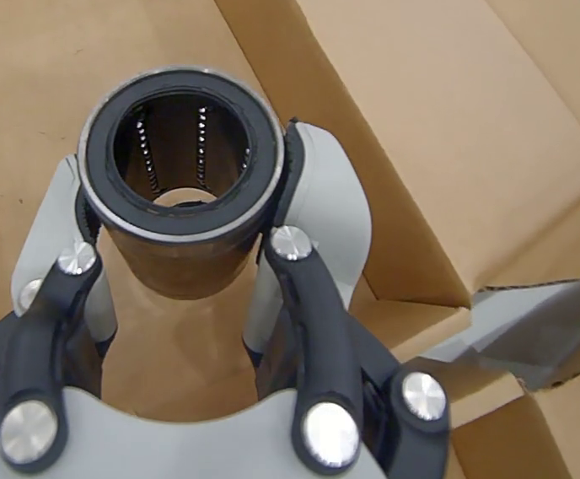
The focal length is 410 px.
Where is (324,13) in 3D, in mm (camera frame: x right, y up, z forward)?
(17, 102, 174)

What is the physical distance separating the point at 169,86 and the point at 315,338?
0.238 ft

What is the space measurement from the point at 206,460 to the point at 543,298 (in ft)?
0.763

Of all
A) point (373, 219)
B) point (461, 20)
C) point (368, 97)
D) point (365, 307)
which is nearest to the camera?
point (368, 97)

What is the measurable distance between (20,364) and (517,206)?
19.8cm

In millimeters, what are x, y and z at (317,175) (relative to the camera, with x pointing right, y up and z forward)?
(7, 16, 104)

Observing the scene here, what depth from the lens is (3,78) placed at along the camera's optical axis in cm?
19.8

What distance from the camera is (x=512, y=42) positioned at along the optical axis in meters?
0.290

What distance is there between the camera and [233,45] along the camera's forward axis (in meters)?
0.228

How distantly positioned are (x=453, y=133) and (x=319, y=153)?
0.107m

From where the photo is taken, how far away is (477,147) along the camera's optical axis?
19.6 centimetres

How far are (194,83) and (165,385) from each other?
15.2cm

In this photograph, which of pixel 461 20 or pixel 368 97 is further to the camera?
pixel 461 20

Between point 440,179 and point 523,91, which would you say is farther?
point 523,91

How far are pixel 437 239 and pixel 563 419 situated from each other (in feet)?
0.239

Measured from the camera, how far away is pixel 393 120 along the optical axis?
17.2 cm

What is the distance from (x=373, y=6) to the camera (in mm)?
196

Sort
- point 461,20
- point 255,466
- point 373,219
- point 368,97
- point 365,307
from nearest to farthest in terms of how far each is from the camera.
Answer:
point 255,466
point 368,97
point 373,219
point 365,307
point 461,20

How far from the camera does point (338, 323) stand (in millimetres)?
82

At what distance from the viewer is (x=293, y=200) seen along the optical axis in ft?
0.334

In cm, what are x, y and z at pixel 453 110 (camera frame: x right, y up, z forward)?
(7.6, 6.0, 19.7)

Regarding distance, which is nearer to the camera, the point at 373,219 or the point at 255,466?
the point at 255,466

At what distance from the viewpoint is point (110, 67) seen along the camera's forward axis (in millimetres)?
211
